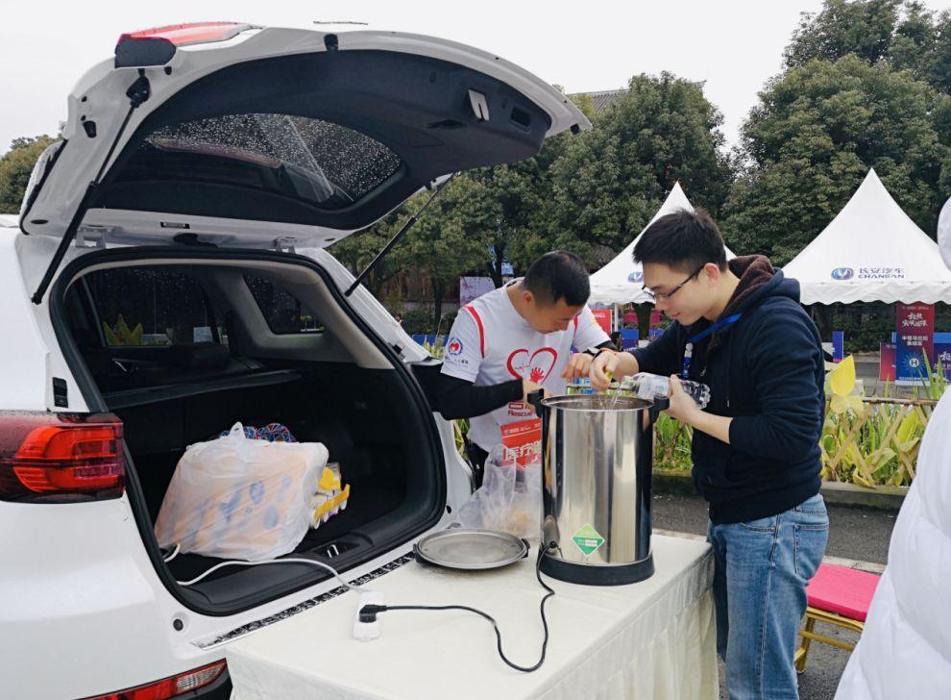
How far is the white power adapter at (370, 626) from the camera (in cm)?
141.9
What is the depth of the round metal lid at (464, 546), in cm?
190.2
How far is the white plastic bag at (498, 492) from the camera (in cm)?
210.5
